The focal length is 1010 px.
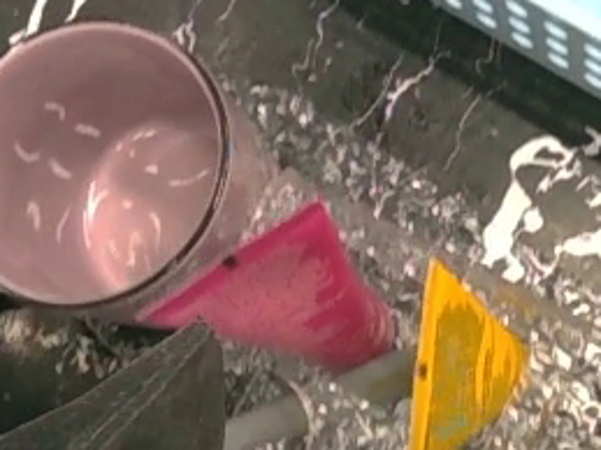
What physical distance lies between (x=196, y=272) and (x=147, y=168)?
4.03 inches

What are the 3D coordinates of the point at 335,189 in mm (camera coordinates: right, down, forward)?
(14, -13, 378)

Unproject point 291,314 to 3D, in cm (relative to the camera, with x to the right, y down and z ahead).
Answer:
(-0.2, 2.3, 26.1)

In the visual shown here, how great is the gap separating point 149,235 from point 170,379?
0.27 metres

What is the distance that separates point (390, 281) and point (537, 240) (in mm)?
55

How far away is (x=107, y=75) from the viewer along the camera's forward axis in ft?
1.11

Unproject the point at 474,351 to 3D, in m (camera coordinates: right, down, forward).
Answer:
(0.042, 0.030, 0.237)

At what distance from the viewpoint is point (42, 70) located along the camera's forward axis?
1.067ft

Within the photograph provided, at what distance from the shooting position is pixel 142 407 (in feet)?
0.36

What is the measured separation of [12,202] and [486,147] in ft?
0.54

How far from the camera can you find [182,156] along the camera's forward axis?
39.0cm

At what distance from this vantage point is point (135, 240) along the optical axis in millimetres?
386

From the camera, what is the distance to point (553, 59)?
34.5 centimetres

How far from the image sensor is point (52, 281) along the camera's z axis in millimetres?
333

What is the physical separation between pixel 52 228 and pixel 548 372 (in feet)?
0.59

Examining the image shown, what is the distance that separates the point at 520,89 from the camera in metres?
0.37

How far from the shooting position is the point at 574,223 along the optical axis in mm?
354
